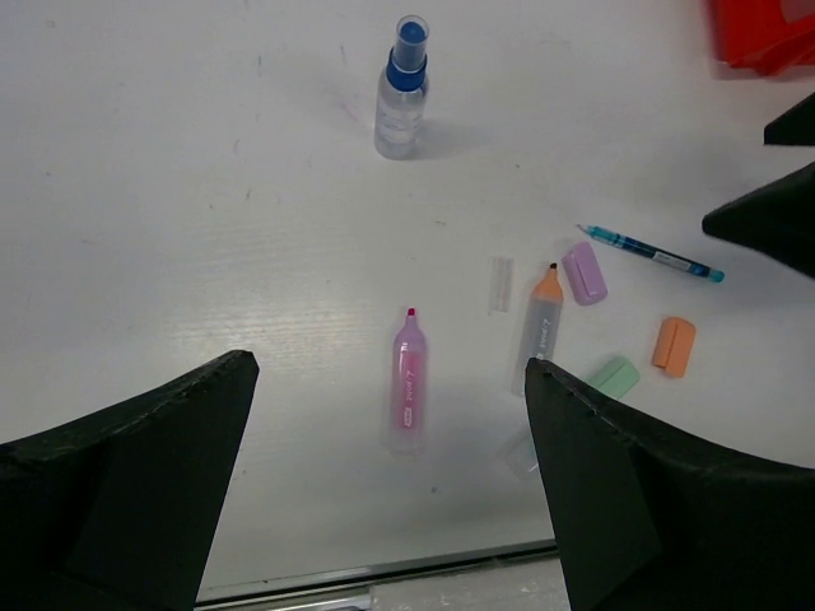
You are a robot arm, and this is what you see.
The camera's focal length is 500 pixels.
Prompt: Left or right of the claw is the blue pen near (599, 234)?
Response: right

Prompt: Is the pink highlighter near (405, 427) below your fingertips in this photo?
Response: yes

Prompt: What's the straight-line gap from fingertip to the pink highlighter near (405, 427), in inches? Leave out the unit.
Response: 8.3

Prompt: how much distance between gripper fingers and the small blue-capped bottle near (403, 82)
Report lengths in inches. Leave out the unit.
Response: 7.9

